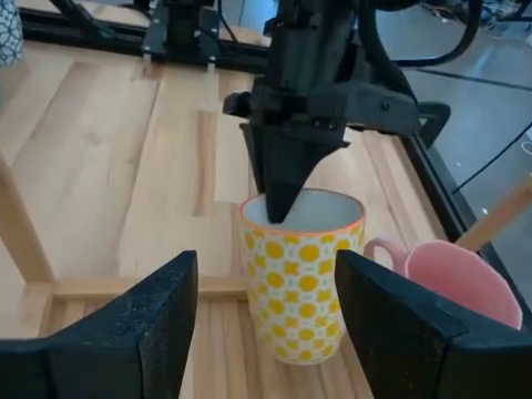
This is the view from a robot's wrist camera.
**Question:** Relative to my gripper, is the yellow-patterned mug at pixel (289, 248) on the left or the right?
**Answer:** Right, that's it.

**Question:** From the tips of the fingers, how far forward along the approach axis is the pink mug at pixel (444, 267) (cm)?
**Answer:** About 16.9 centimeters along the axis.

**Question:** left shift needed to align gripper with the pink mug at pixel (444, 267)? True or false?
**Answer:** False

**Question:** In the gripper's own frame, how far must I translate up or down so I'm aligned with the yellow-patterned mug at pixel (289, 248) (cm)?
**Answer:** For the arm to point straight at the yellow-patterned mug at pixel (289, 248), its up/down shift in the gripper's frame is 5.2 centimeters down.

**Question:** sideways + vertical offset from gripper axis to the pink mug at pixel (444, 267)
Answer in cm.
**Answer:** The alignment correction needed for the pink mug at pixel (444, 267) in the gripper's frame is 16.6 centimeters right and 10.2 centimeters down.

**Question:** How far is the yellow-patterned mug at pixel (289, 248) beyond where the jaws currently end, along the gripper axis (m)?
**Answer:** The yellow-patterned mug at pixel (289, 248) is 0.107 meters ahead.

